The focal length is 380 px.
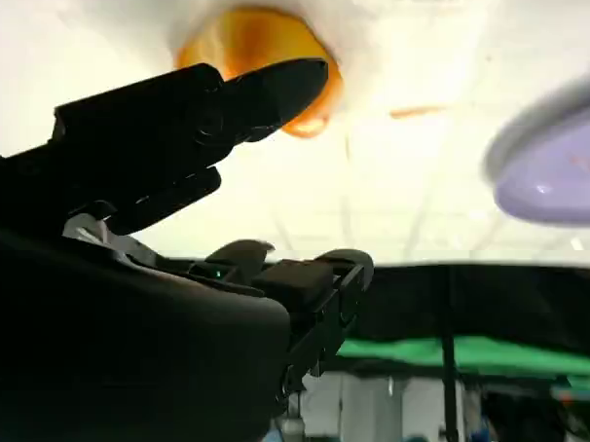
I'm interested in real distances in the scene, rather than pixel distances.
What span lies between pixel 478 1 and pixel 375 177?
18.7 centimetres

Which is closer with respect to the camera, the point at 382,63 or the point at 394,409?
the point at 382,63

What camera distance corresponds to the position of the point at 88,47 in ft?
0.825

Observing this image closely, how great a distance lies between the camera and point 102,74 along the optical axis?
0.271m

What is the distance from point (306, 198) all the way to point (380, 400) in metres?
1.552

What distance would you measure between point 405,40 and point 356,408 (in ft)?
5.790

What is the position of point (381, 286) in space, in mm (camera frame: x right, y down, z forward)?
(188, 144, 834)

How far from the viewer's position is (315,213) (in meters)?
0.457

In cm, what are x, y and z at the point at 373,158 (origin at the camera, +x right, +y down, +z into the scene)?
(6.9, -5.5, 33.5)

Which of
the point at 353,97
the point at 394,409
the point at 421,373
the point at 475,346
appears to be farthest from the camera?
the point at 394,409

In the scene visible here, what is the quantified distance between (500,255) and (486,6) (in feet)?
1.355

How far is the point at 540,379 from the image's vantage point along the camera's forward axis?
3.503 ft

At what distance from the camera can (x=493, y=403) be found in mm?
2663

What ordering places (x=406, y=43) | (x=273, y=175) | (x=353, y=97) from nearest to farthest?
(x=406, y=43), (x=353, y=97), (x=273, y=175)

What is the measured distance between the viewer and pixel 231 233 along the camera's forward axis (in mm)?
561

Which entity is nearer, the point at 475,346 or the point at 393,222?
the point at 393,222

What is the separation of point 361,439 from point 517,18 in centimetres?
181.3

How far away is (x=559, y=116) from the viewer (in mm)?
260

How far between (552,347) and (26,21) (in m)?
0.924

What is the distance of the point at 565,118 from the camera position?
0.252m

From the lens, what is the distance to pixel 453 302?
790 millimetres

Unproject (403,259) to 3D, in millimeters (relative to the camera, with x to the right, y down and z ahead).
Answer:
(165, 59, 579)

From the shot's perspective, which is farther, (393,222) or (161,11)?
(393,222)
